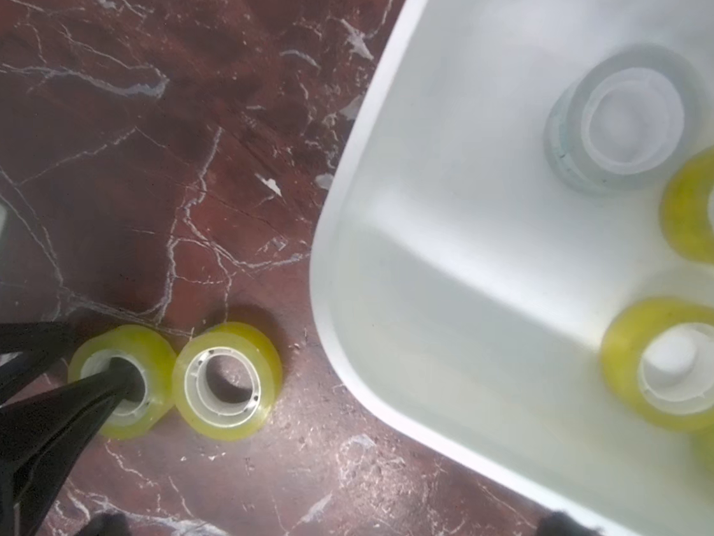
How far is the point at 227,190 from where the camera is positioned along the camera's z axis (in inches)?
7.74

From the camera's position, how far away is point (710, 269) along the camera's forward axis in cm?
18.9

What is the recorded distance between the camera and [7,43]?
19.4 cm

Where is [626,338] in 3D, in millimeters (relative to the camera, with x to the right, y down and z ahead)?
(109, 27, 183)

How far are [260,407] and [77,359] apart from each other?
8.6 centimetres

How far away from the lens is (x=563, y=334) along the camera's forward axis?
19.3cm

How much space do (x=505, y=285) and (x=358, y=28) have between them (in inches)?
4.72

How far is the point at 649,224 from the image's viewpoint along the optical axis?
0.616 ft

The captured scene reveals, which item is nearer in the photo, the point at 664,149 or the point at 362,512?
the point at 664,149

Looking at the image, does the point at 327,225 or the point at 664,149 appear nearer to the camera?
the point at 327,225

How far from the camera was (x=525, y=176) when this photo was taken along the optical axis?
187mm

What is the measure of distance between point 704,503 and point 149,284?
25.4cm

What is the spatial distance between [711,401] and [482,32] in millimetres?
166

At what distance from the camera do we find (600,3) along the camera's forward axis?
18.0 centimetres

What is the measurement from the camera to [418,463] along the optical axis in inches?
8.13

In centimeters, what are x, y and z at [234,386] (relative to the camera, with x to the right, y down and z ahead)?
(-6.1, 5.4, 20.6)

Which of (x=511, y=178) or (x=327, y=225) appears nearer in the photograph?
(x=327, y=225)
